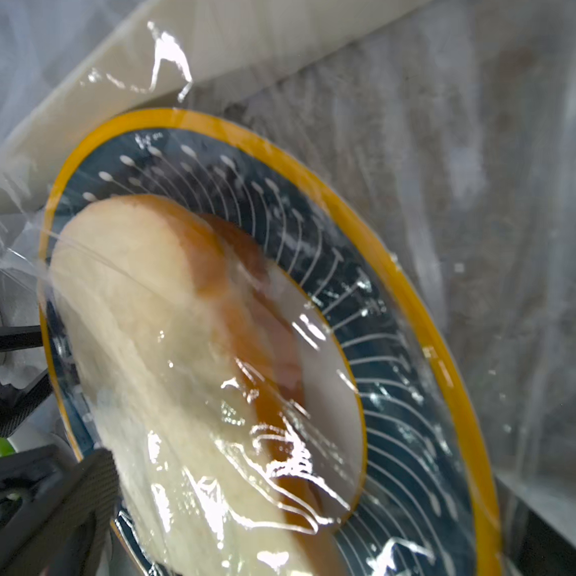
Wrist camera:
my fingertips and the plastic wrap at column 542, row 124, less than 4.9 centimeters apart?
No
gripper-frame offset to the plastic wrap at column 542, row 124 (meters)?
Right: 0.060 meters, then up: 0.081 meters, then forward: 0.023 meters
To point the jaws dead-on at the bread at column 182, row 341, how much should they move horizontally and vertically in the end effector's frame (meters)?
Left: 0.032 meters, then up: 0.024 meters
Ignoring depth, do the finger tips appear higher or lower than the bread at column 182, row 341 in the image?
Lower
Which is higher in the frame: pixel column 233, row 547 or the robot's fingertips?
The robot's fingertips
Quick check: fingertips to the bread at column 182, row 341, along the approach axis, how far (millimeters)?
21 millimeters
